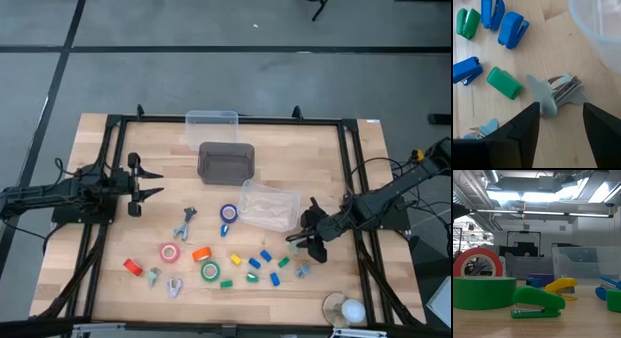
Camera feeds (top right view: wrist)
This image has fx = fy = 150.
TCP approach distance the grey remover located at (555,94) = 2.9 centimetres
